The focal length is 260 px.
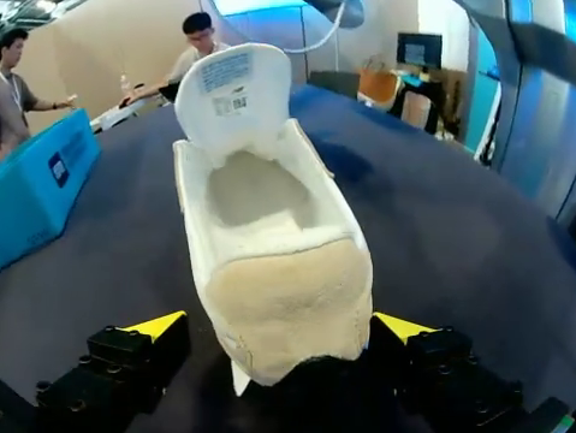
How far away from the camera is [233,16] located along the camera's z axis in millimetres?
1457

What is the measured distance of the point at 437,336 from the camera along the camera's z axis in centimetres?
7.0

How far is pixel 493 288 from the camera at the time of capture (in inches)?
6.32

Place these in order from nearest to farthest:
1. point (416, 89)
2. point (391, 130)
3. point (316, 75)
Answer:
point (391, 130), point (316, 75), point (416, 89)

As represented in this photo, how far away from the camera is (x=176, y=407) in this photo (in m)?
0.122

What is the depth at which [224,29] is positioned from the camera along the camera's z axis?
4.980ft

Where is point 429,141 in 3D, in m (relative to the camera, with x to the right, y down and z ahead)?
(0.241, -0.128, 0.370)

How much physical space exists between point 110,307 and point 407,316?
25.4cm

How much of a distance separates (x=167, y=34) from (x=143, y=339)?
234.9 cm

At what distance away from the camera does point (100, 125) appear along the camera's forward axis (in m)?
1.214

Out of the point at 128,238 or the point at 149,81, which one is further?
the point at 149,81

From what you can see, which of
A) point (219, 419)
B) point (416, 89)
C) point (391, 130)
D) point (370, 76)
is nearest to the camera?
point (219, 419)

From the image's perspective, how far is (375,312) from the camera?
0.169 metres

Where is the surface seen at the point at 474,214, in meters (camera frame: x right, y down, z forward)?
(0.209, -0.003, 0.230)

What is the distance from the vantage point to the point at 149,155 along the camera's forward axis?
1.431ft

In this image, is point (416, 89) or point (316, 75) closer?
point (316, 75)

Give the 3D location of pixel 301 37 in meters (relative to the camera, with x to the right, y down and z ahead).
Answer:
(0.117, -1.459, 1.707)

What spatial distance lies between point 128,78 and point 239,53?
2330 millimetres

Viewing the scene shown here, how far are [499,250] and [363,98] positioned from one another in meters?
1.614

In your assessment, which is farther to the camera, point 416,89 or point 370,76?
point 416,89

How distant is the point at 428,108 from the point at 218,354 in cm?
248.3

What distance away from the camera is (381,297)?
17.7 centimetres

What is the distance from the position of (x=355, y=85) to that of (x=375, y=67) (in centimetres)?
52.6
